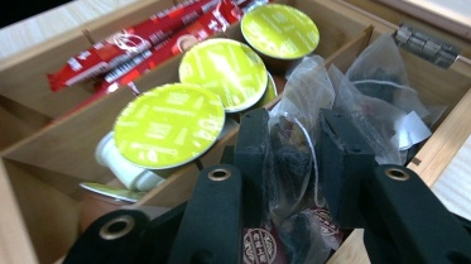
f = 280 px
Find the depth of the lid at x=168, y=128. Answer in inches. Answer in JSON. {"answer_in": 5.1}
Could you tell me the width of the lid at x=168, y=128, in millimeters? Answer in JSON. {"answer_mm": 51}
